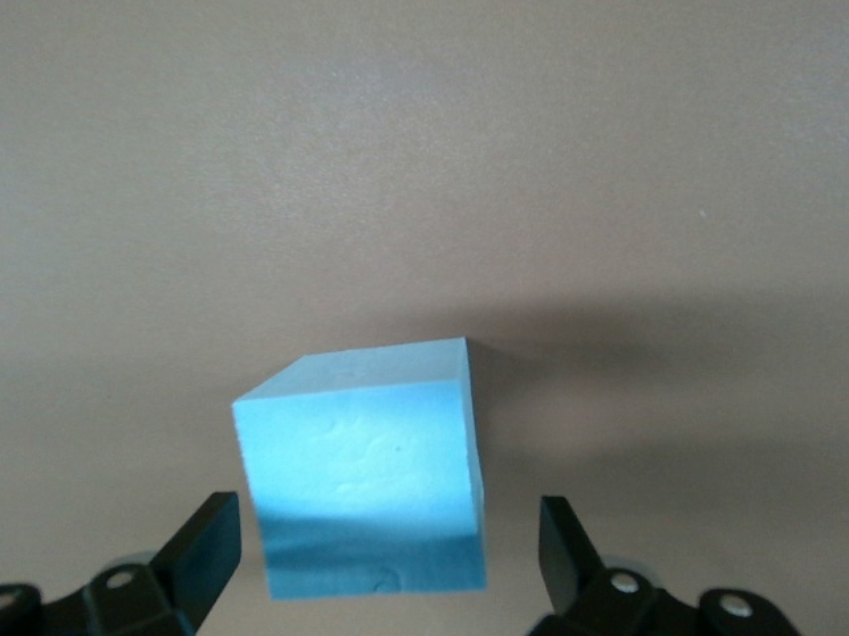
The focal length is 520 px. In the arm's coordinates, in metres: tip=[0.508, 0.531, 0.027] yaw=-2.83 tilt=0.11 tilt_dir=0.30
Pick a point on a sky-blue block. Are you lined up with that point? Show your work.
Sky-blue block: pixel (360, 465)
Going straight down, the gripper lands at: (394, 506)
Gap right in the picture: about -0.002 m
Gap up in the picture: about 0.028 m
Picture right, in the arm's axes = (cos(yaw), sin(yaw)) = (cos(-2.83), sin(-2.83)) = (-0.952, -0.307)
Picture up, in the arm's axes = (-sin(yaw), cos(yaw)) = (0.307, -0.952)
Move = gap right * picture right + gap up * picture up = -0.002 * (-0.952, -0.307) + 0.028 * (0.307, -0.952) = (0.010, -0.026) m
Target = tip + move = (0.508, 0.531) + (0.010, -0.026) = (0.518, 0.505) m
Length of the move = sqrt(0.010^2 + (-0.026)^2) = 0.028 m
Lined up (within 0.02 m)? 0.028 >= 0.02, so no
